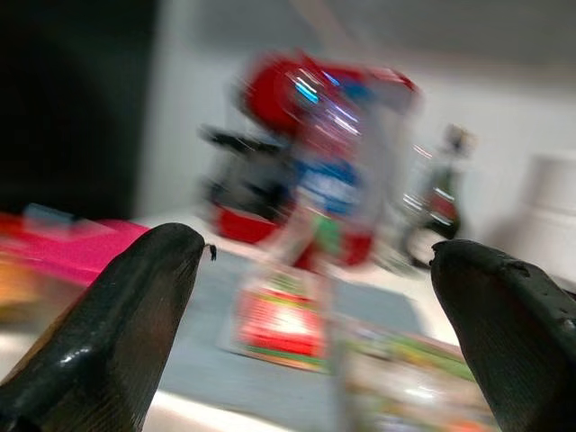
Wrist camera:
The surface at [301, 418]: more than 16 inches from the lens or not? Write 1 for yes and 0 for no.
0
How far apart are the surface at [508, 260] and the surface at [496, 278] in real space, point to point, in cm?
Approx. 0.6 centimeters.
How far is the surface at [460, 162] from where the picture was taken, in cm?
Approx. 67.0 centimeters.
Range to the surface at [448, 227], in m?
Approx. 0.566 meters.
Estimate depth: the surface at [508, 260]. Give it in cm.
Approx. 7.5 centimeters.
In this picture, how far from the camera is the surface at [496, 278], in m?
Approx. 0.072 meters.
